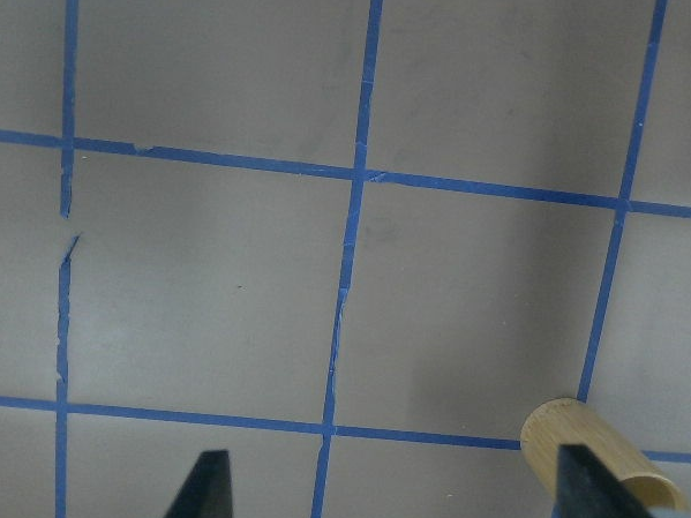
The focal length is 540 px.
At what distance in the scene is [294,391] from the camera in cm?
49.6

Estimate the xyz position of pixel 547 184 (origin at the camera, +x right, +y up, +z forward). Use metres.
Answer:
(0.177, 0.066, 0.469)

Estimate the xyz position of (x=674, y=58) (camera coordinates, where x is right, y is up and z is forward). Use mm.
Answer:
(280, 171, 454)

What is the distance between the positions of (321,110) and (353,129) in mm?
31

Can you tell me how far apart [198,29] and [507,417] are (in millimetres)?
438

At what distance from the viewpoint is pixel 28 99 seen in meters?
0.44

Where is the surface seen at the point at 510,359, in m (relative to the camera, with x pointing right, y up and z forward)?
(0.153, -0.093, 0.497)

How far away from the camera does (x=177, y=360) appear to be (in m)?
0.49

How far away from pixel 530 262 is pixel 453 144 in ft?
0.41

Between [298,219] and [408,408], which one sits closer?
[298,219]

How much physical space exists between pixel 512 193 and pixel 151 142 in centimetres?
31.2

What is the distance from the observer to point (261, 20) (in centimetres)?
43.9

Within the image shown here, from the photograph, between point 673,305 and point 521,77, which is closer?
point 521,77

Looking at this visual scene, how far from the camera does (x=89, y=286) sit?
47.2 cm

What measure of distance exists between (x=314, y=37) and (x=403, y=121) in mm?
100

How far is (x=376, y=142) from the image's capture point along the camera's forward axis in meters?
0.46

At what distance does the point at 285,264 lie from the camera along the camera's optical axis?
47.5 centimetres

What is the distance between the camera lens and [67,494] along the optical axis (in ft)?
1.66

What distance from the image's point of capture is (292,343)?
48.7 cm

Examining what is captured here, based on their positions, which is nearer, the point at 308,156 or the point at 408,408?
the point at 308,156

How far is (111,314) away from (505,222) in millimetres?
359
